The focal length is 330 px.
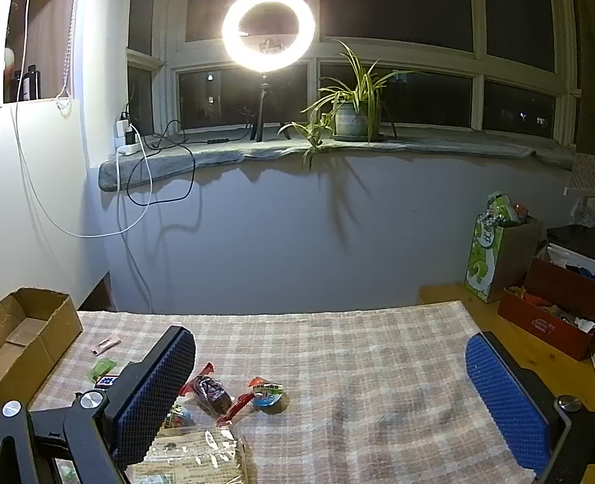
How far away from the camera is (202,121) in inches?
59.22

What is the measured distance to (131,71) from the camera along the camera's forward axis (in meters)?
1.136

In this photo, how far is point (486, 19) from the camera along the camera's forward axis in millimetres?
1279

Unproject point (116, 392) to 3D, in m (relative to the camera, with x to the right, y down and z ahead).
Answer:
(-0.050, 0.041, 0.073)

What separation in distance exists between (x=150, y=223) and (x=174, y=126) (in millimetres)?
835

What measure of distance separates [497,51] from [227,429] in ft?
6.643

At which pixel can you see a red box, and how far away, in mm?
[560, 312], 667 mm

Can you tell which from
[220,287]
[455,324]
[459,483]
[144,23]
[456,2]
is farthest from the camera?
[456,2]

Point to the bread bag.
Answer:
[196,467]

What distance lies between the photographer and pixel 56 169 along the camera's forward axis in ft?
2.054

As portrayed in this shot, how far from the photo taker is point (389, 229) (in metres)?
0.890

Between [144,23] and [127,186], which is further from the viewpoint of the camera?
[144,23]

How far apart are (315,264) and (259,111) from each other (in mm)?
469

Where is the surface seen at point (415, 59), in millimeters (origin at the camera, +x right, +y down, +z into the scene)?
(576, -921, 1390)

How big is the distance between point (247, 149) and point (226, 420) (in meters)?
0.634

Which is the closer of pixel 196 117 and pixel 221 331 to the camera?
pixel 221 331

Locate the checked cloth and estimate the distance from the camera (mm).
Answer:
(378,434), 280 mm

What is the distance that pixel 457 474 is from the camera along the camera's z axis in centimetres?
21.8

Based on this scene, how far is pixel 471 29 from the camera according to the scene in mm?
1327

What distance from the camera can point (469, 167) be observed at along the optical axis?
2.715 ft

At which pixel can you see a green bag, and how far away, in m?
[488, 252], 0.827 m
